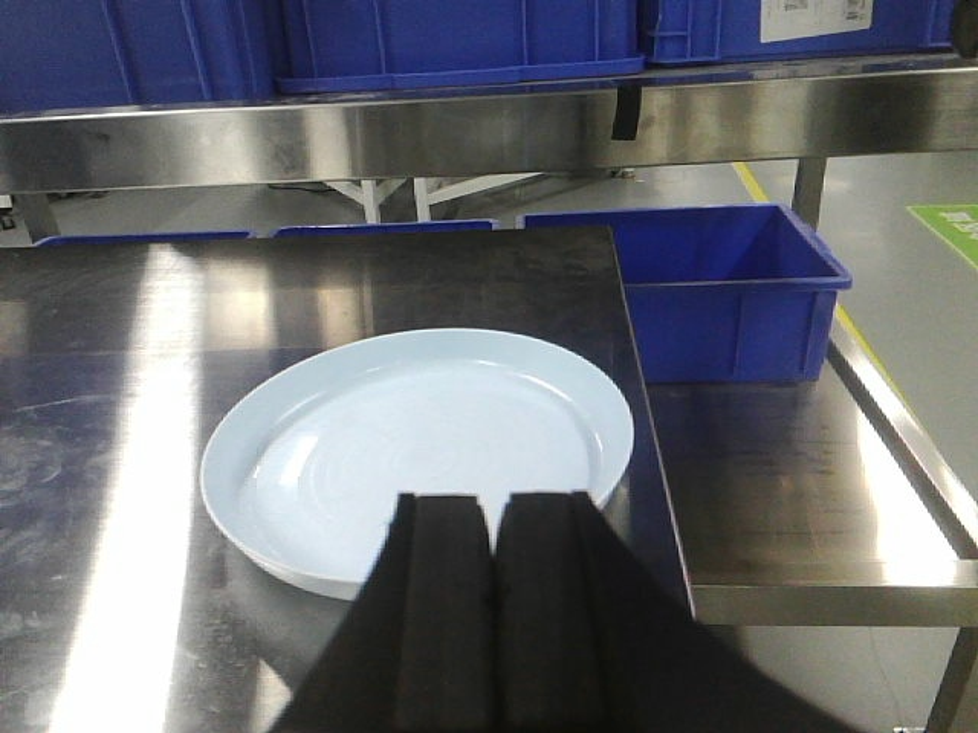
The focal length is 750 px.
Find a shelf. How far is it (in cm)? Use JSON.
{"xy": [460, 130], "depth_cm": 57.9}
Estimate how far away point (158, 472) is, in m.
0.347
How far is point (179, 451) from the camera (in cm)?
36.0
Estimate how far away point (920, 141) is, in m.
0.555
